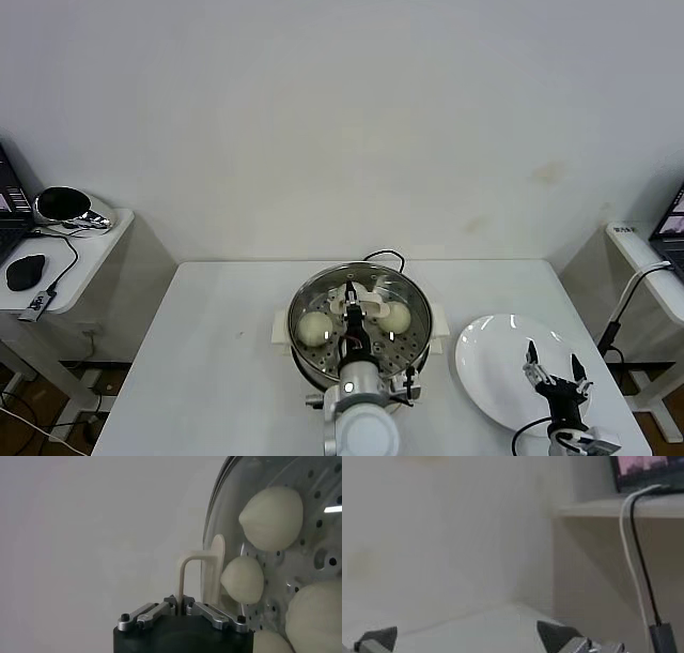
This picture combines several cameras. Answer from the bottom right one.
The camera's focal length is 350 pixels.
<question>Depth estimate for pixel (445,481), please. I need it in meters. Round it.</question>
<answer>0.63 m.</answer>
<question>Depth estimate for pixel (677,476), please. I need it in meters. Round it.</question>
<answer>0.68 m.</answer>
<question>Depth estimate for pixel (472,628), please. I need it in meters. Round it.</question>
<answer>0.60 m.</answer>
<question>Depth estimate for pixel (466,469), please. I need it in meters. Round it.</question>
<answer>0.65 m.</answer>
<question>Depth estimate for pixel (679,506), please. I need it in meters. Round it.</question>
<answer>0.46 m.</answer>
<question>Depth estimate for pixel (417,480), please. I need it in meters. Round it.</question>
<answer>0.61 m.</answer>
